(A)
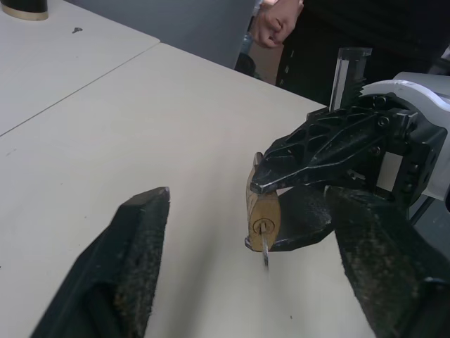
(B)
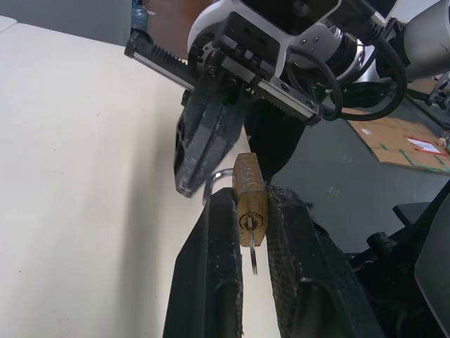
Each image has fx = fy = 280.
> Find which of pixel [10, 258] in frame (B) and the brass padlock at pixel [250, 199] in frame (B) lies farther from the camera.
pixel [10, 258] in frame (B)
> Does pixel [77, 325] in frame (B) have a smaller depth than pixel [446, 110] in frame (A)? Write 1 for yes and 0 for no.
0
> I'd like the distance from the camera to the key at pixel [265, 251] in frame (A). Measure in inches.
4.1 inches
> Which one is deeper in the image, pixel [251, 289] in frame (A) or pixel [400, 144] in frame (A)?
pixel [251, 289] in frame (A)
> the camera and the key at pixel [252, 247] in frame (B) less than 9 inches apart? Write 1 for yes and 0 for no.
1
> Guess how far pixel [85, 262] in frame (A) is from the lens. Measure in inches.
2.4 inches
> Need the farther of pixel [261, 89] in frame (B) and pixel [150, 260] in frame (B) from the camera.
pixel [150, 260] in frame (B)
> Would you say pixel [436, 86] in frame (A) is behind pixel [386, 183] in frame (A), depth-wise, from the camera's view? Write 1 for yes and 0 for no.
1
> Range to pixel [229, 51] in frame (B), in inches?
5.3 inches
